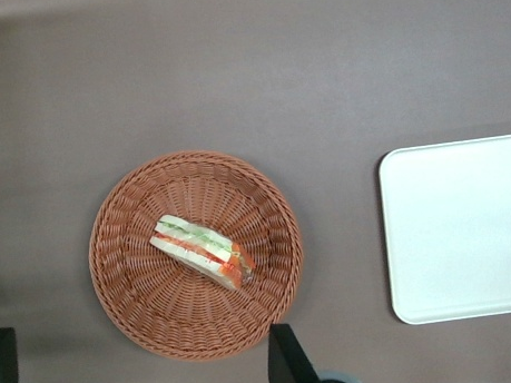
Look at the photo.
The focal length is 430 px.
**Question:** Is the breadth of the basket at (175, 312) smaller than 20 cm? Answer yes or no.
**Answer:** No.

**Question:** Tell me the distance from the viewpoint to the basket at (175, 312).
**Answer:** About 64 cm from the camera.

